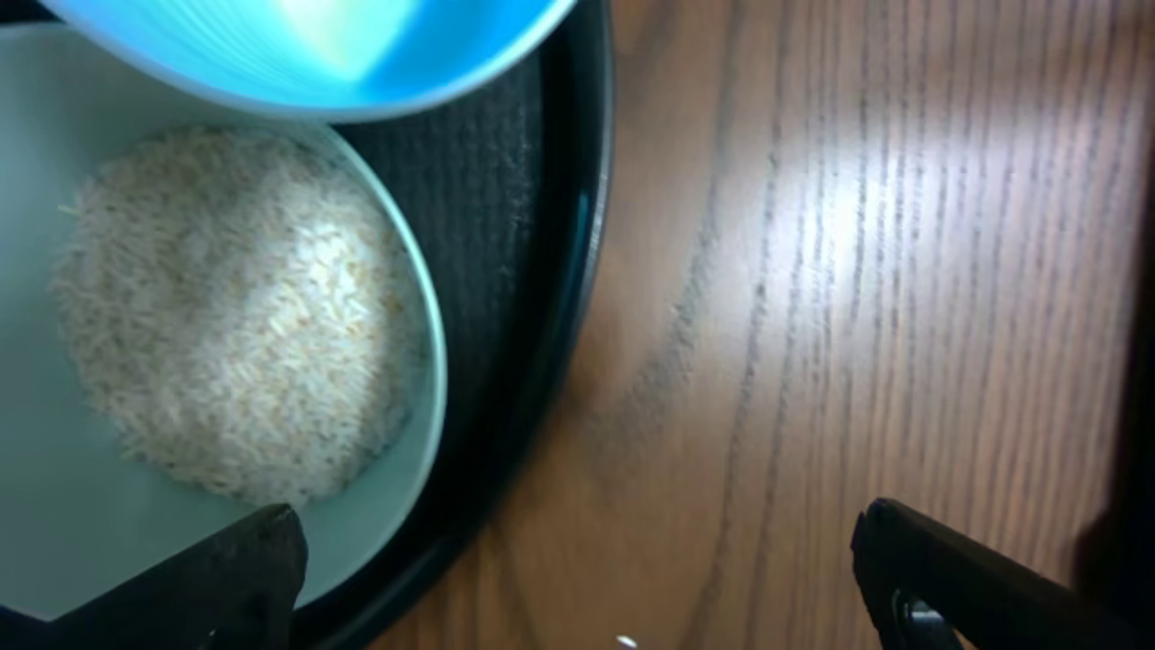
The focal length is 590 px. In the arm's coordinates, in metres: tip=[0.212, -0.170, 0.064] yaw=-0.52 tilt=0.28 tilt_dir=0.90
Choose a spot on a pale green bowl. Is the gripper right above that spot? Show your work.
Pale green bowl: at (73, 506)
Where the gripper would land: (566, 396)
Offset right in the picture ≈ -0.113 m
Offset up in the picture ≈ -0.015 m
Picture right, in the arm's axes = (cos(yaw), sin(yaw)) = (cos(-0.52), sin(-0.52)) = (0.868, -0.497)
Picture up, in the arm's axes = (-sin(yaw), cos(yaw)) = (0.497, 0.868)
Move = offset right × picture right + offset up × picture up = -0.113 × (0.868, -0.497) + (-0.015) × (0.497, 0.868) = (-0.106, 0.043) m
Goal = tip + move = (0.212, -0.170) + (-0.106, 0.043) = (0.106, -0.127) m
Length of the move = √((-0.106)² + 0.043²) = 0.114 m
Lined up (within 0.02 m)? 0.114 ≥ 0.02, so no
